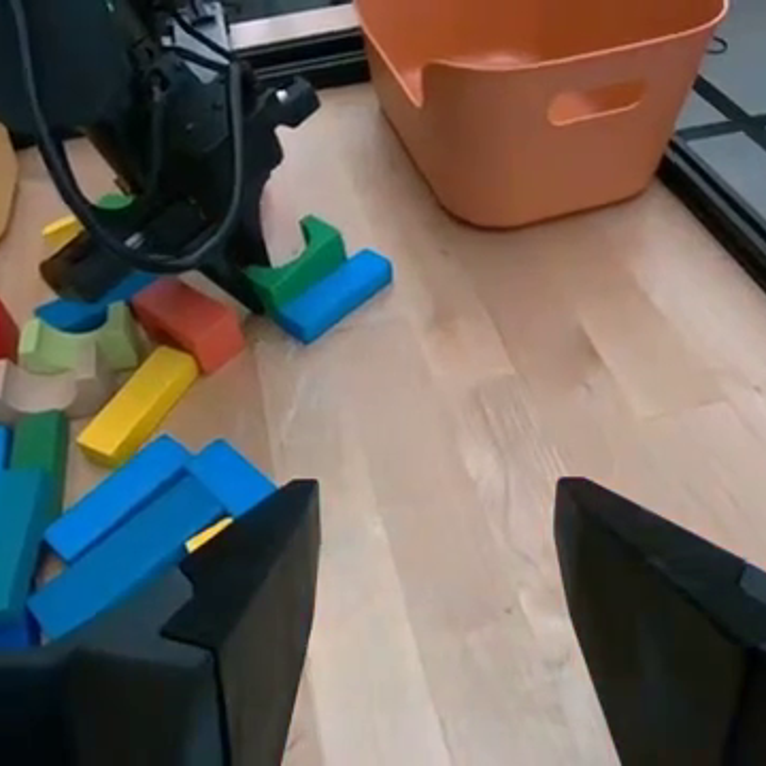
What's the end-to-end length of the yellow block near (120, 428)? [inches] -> 3.0
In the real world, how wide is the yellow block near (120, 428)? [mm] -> 28
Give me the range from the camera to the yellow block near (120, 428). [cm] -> 36.0
